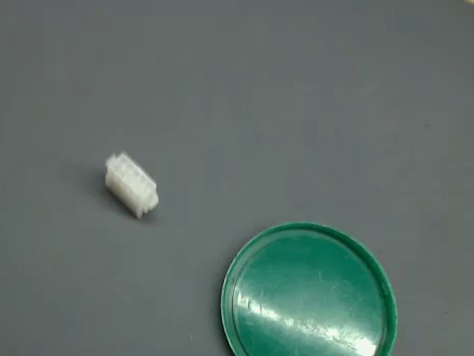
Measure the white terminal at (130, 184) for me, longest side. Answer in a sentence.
It's 3.1 centimeters long.

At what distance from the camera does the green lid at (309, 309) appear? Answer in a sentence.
It's roughly 29.6 centimeters from the lens.

